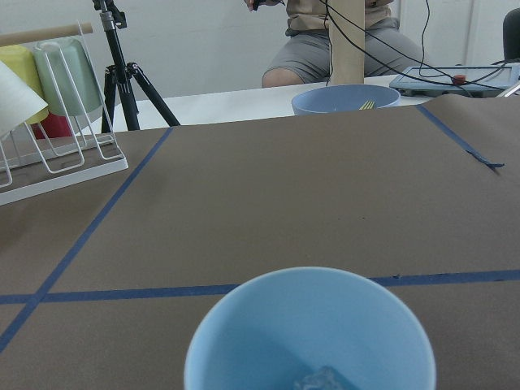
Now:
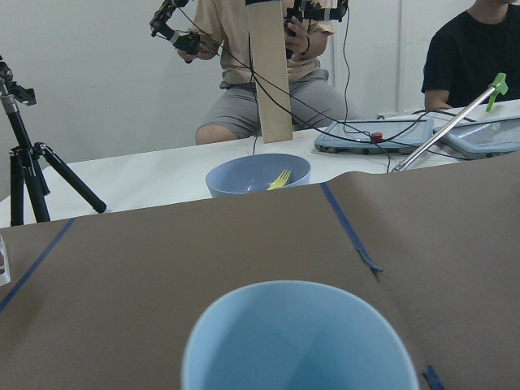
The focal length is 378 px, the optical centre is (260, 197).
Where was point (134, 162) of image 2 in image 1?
[204, 100]
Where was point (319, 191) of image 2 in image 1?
[415, 110]
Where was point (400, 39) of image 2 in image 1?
out of view
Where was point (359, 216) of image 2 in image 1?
[464, 128]
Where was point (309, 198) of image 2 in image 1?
[407, 115]
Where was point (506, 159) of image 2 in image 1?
out of view
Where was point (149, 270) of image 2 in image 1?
[258, 163]
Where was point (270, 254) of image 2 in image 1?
[376, 154]
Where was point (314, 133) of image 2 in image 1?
[387, 78]
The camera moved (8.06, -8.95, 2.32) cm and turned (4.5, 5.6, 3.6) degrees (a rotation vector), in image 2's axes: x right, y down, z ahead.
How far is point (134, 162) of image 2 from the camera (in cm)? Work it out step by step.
Same point in image 1: (204, 100)
Lens distortion: small
Corrected for the turn = (204, 100) rotated by (-4.5, -5.6, -3.6) degrees = (162, 134)
Parallax in x = 162 - 134 = 28 px
Pixels from centre = 162 - 260 = -98 px
Depth = (focal length * move right - pixels from centre * move ahead) / parallax = (378 * 8.06 - (-98) * 2.32) / 28 = (3046.68 - (-227.36)) / 28 = 3274.04 / 28 = 116.9 cm
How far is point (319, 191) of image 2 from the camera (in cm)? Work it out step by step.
Same point in image 1: (415, 110)
Lens distortion: small
Corrected for the turn = (415, 110) rotated by (-4.5, -5.6, -3.6) degrees = (367, 135)
Parallax in y = 135 - 191 = -56 px
Pixels from centre = 135 - 197 = -62 px
Depth = (focal length * move down - pixels from centre * move ahead) / parallax = (378 * (-8.95) - (-62) * 2.32) / (-56) = (-3383.1 - (-143.84)) / (-56) = -3239.26 / (-56) = 57.8 cm
